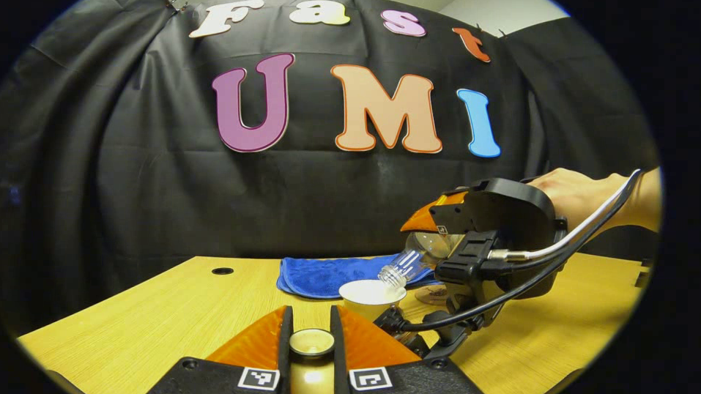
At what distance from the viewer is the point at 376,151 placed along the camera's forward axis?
65.3 centimetres

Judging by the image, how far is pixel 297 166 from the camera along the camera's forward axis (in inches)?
24.24

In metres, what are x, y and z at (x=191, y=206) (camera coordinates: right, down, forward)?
(-0.452, 0.026, 0.559)

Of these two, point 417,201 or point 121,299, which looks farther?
point 417,201

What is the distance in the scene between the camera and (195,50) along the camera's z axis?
55.7 centimetres

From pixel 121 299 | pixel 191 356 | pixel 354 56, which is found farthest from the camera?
pixel 354 56

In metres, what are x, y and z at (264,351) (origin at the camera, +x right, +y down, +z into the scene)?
(-0.037, 0.083, 0.082)

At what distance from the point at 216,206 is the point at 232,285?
0.974 ft

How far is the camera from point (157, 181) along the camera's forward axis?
521 millimetres

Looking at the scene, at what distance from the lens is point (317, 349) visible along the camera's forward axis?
95mm

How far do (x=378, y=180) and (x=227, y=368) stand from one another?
0.621 meters

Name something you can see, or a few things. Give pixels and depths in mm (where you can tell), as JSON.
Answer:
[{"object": "clear water bottle", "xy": [405, 267]}, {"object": "cloth", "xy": [324, 276], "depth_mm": 400}, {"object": "small round teacup lid", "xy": [311, 343], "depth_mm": 100}, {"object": "open teacup", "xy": [371, 295], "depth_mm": 263}]

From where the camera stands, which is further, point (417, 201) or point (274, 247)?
point (417, 201)

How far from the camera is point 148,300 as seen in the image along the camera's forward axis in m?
0.235

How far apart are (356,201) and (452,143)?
0.389 metres

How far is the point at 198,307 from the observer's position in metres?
0.261

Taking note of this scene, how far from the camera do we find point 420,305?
1.059 ft

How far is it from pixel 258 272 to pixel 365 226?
1.045 feet
